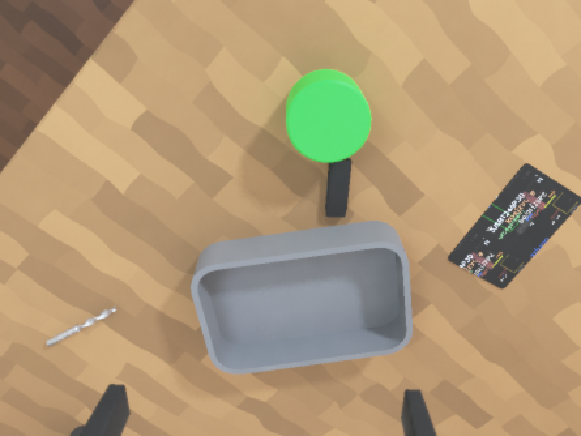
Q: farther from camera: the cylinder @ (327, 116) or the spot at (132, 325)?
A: That would be the spot at (132, 325).
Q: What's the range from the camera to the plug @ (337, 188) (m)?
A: It's 0.333 m away.
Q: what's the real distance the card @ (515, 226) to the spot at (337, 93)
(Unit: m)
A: 0.167 m or so.
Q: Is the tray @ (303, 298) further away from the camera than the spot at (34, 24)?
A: no
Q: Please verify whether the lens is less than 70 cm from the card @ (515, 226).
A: yes
